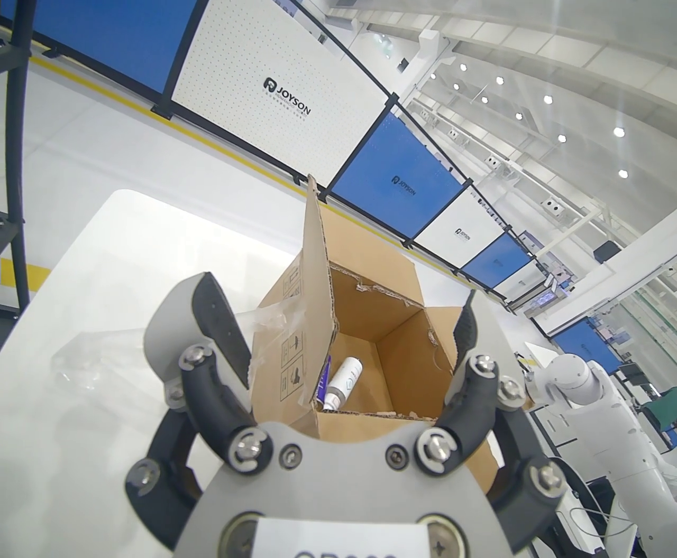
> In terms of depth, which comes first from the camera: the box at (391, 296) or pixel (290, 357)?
Pixel (290, 357), by the look of it.
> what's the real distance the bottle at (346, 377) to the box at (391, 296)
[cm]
Just about 16.9 cm.
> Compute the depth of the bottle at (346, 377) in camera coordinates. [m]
Approximately 0.425 m.
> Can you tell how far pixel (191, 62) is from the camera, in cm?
Estimated at 169.4 cm.
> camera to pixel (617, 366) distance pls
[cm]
Roughly 490.8 cm.
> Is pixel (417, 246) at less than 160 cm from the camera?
No.
